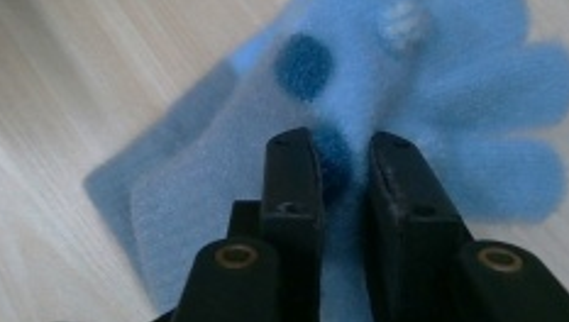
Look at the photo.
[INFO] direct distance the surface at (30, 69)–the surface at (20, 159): 3 centimetres.
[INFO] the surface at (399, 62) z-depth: 9 centimetres.
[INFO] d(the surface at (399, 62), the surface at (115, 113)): 13 centimetres.
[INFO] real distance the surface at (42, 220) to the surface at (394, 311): 16 centimetres.
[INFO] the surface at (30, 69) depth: 20 centimetres.
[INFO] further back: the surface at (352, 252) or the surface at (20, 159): The surface at (20, 159).
